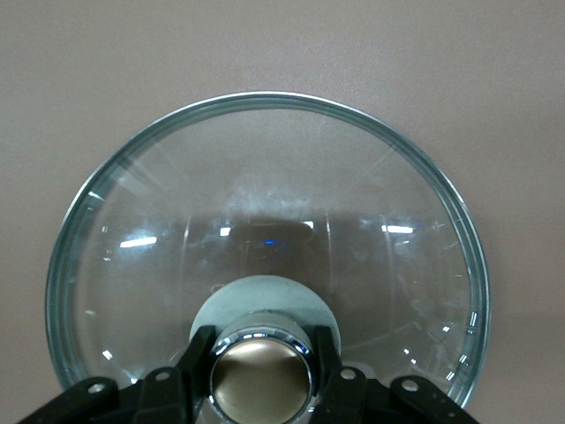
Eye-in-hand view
Please report the distance between the lens and point x=533, y=255. Answer in cm. Round it. 19
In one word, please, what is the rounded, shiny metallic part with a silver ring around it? Knob
How far back from the lens is the knob at x=260, y=376 in cm? Round it. 13
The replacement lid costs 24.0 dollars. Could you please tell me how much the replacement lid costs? 24.0 dollars
Any idea how far point x=142, y=189 is from the knob at x=260, y=376 in cm? Round it. 12
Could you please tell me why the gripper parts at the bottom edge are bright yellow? They're actually black, not yellow.
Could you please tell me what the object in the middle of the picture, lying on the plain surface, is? It is a round, see-through glass lid.
